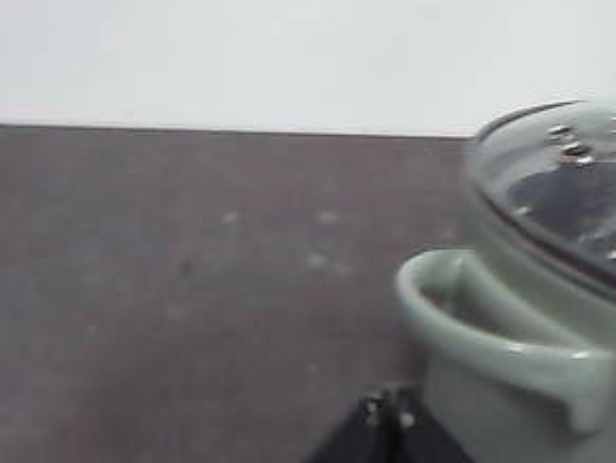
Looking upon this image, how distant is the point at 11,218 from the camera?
0.598 metres

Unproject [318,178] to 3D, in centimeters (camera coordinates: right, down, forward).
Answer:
(0.8, -3.8, 69.4)

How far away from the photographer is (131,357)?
45.8 centimetres

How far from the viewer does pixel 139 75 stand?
0.767 m

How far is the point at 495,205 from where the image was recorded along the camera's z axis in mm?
292

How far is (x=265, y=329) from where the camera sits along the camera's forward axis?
0.489m

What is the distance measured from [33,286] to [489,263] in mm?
309

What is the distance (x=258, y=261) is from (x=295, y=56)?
261 millimetres

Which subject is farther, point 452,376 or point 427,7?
point 427,7

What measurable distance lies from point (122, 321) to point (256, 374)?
0.082 metres

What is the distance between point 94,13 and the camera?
2.449 feet

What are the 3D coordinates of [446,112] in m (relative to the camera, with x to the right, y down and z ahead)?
(0.116, -0.100, 0.800)

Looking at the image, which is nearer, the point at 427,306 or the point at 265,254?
the point at 427,306

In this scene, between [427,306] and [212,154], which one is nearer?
[427,306]

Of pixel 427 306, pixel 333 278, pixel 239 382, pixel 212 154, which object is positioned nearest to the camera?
pixel 427 306

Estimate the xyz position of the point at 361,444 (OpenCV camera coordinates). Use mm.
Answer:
(6, 24, 111)

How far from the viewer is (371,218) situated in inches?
24.95

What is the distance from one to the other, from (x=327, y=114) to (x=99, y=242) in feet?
0.903

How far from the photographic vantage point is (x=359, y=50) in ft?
2.540

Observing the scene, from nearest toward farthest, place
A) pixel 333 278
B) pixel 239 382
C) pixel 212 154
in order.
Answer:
pixel 239 382 < pixel 333 278 < pixel 212 154

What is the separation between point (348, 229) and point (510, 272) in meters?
0.347

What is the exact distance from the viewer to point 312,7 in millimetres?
759

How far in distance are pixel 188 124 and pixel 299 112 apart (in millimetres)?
89
